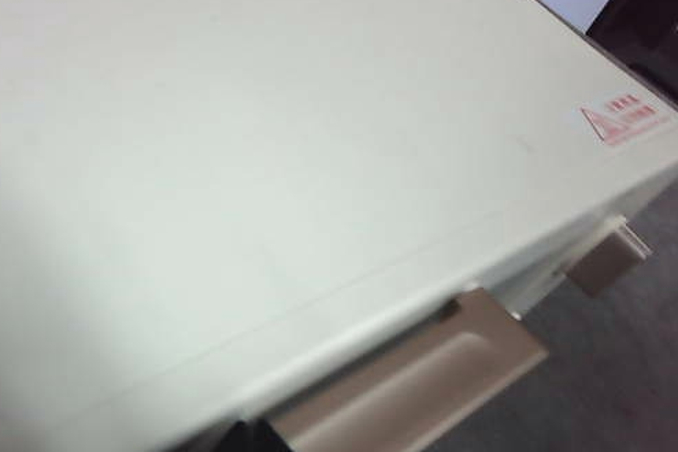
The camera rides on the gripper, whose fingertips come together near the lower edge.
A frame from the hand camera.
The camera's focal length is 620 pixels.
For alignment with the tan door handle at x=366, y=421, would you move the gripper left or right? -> right
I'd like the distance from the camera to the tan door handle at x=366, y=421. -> about 14.2 cm
